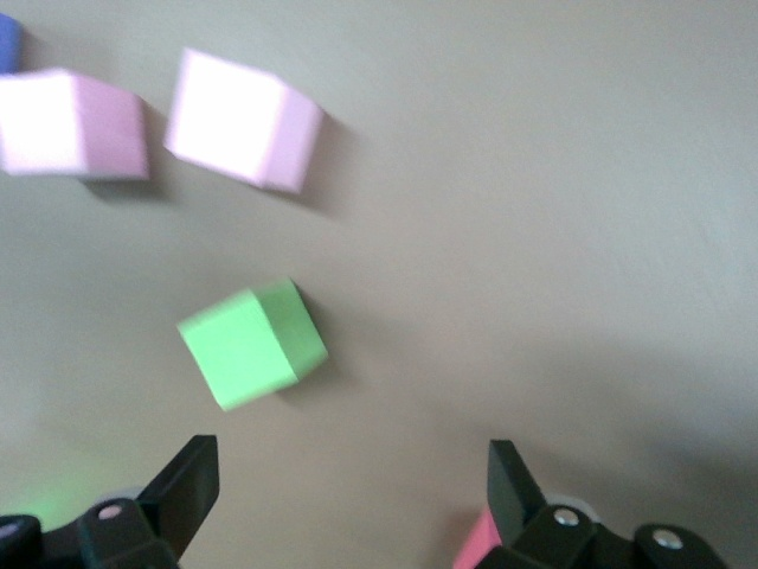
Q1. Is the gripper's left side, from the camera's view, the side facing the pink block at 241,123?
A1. yes

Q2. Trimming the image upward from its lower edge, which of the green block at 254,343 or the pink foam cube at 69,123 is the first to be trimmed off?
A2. the green block

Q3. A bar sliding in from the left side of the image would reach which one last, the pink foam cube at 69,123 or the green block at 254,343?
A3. the green block

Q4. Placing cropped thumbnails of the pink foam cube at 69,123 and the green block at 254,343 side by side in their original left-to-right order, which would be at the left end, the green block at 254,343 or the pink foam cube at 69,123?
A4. the pink foam cube

